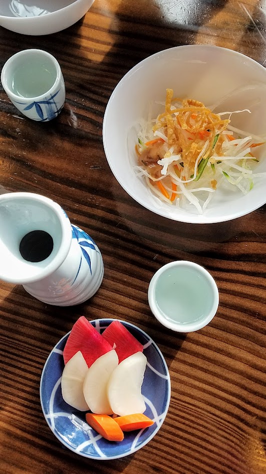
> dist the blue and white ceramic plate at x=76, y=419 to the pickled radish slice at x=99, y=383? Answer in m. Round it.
0.04
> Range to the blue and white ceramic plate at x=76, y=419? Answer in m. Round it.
0.43
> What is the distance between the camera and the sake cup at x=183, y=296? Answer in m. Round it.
0.45
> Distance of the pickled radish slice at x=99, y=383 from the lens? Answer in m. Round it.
0.42
